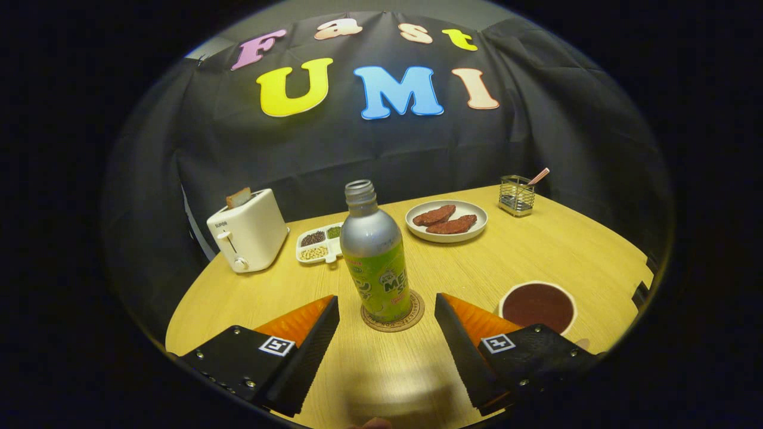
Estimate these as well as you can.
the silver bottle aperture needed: 0.054 m.
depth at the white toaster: 0.316 m.
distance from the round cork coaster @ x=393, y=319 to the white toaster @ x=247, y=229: 0.326 m.
